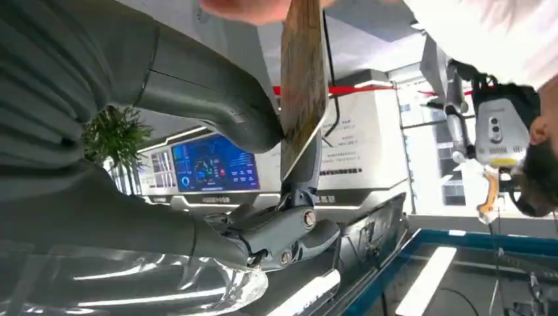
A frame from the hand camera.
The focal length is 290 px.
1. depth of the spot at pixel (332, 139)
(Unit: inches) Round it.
roughly 234 in
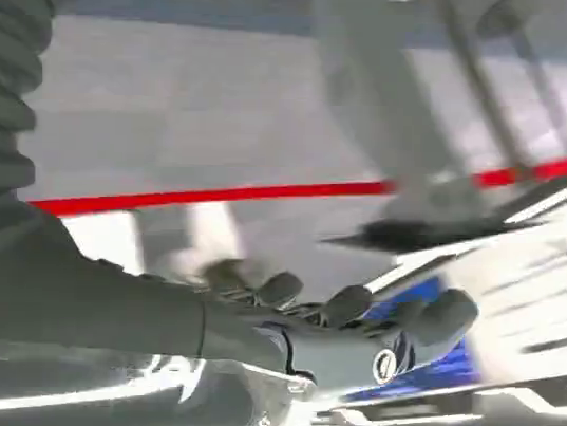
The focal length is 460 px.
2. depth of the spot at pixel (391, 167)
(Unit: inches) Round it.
roughly 43 in
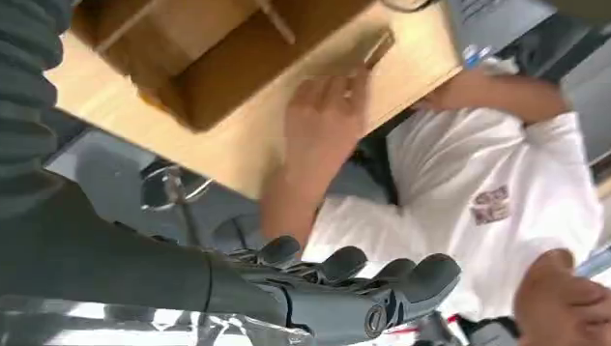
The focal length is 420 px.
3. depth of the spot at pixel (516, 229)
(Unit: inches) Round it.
roughly 27 in
